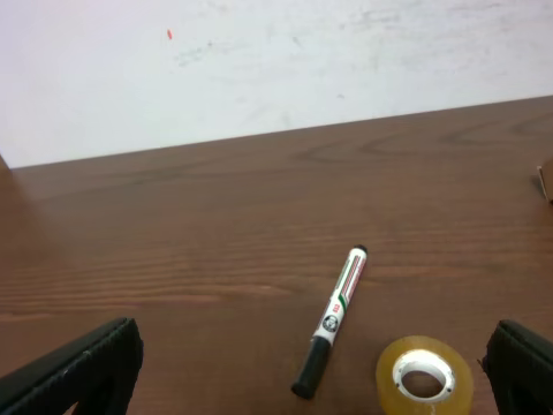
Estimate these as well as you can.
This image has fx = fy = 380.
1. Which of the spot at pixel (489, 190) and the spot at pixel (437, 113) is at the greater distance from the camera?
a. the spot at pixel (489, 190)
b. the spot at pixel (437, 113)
b
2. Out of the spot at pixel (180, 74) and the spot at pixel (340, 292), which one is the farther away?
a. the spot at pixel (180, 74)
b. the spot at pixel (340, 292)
a
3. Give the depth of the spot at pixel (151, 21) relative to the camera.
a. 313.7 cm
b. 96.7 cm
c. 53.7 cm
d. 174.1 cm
c
